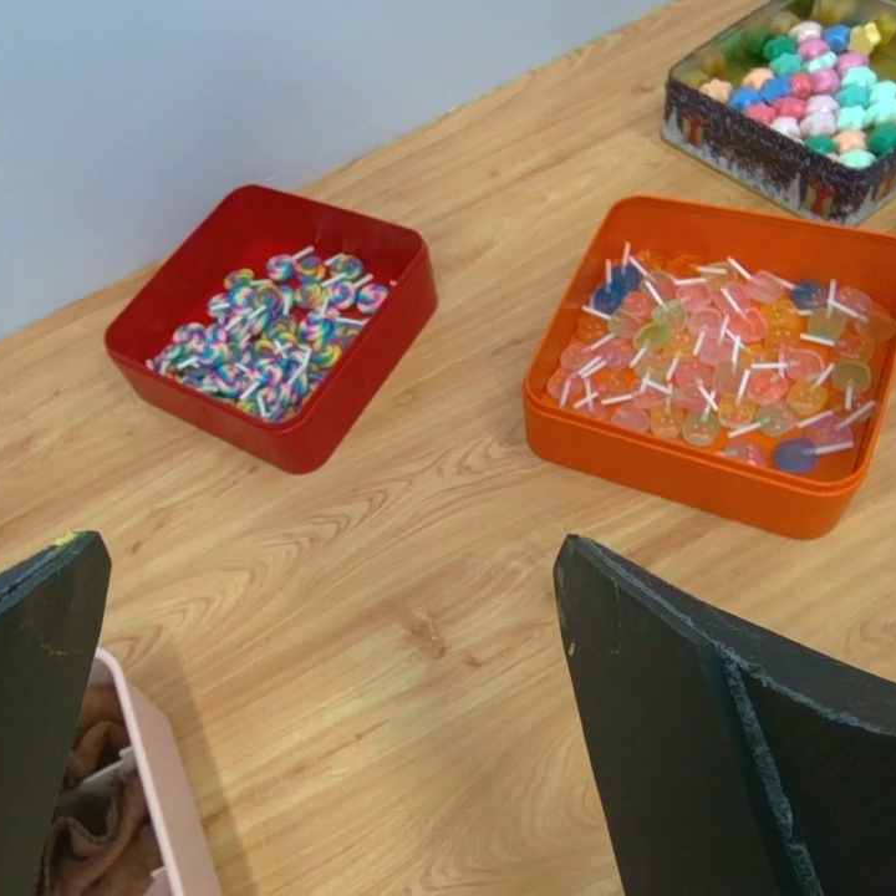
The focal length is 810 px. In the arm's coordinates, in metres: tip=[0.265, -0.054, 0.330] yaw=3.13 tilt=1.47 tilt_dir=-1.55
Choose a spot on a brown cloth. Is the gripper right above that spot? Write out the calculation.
Brown cloth: pixel (103, 856)
Going straight down, the gripper lands at: (495, 840)
Offset right in the picture: about -0.175 m
Offset up in the picture: about -0.015 m
Picture right, in the arm's axes = (cos(yaw), sin(yaw)) = (cos(3.13), sin(3.13)) = (-1.000, 0.012)
Picture up, in the arm's axes = (-sin(yaw), cos(yaw)) = (-0.012, -1.000)
Move = offset right * picture right + offset up * picture up = -0.175 * (-1.000, 0.012) + (-0.015) * (-0.012, -1.000) = (0.175, 0.013) m
Target = tip + move = (0.265, -0.054) + (0.175, 0.013) = (0.440, -0.041) m
Distance to move = sqrt(0.175^2 + 0.013^2) = 0.175 m
Lined up (within 0.02 m)? 0.175 >= 0.02, so no
